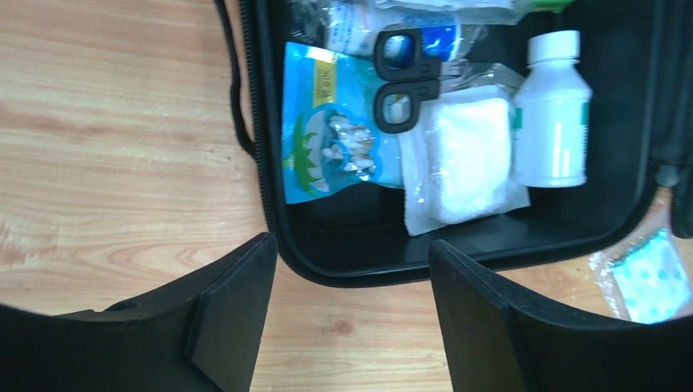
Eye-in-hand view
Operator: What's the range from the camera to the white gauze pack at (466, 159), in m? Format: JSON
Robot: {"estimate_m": 0.23}
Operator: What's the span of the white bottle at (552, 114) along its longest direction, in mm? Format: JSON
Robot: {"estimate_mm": 99}
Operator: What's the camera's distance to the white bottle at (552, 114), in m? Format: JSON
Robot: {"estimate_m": 0.23}
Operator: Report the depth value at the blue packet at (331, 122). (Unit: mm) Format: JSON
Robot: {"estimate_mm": 212}
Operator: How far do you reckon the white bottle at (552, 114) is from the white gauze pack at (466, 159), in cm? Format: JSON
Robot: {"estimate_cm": 6}
